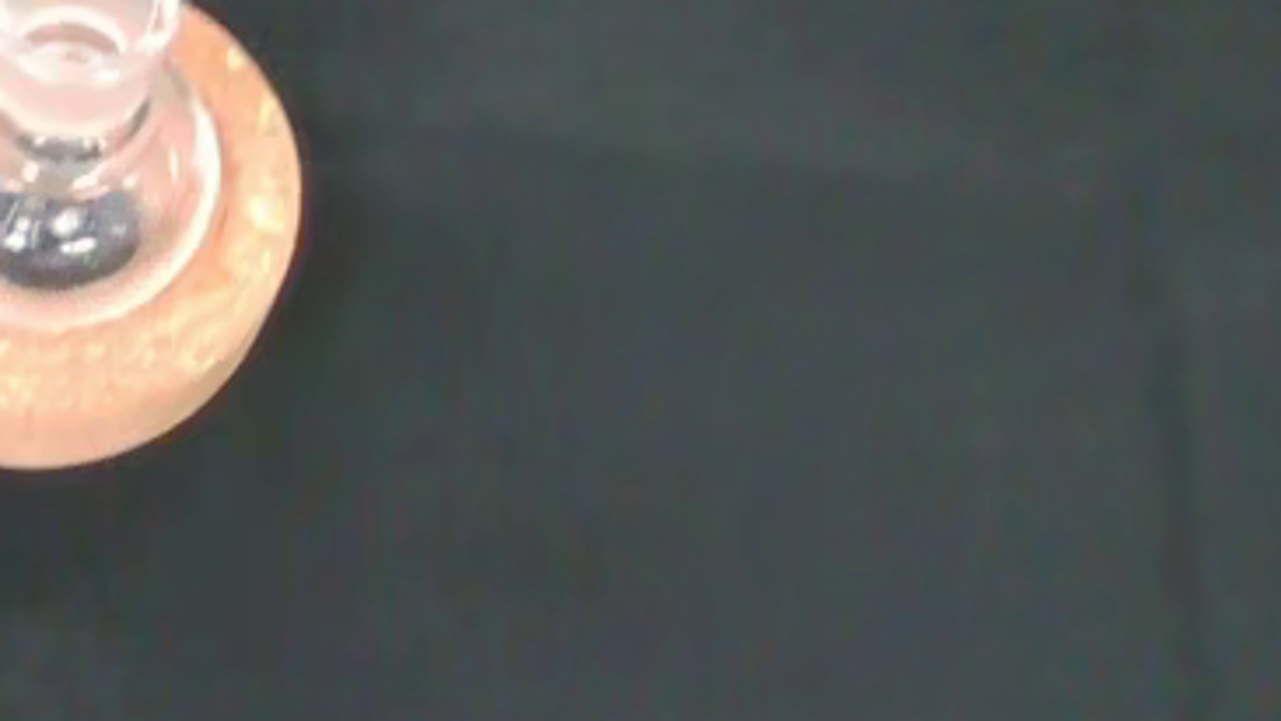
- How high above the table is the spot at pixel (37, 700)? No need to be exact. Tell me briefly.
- Its height is 0 inches.
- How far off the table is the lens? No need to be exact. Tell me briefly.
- The camera is at 14 inches.
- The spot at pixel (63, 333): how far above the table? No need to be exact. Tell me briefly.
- It's 1 inch up.
